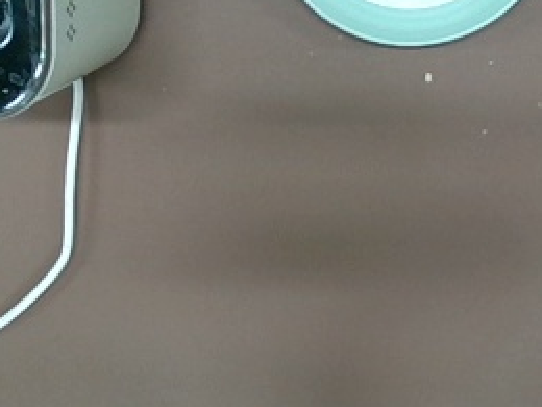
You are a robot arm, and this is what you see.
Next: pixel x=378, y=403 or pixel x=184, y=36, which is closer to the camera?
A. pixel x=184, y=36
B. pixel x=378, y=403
A. pixel x=184, y=36
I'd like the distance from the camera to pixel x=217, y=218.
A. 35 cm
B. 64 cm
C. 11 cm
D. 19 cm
B. 64 cm
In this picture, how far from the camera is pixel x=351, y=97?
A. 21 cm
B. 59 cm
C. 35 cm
B. 59 cm
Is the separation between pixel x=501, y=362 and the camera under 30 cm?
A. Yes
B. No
B. No
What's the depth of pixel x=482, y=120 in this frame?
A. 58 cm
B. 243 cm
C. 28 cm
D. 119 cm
A. 58 cm
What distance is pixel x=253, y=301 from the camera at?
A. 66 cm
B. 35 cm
A. 66 cm
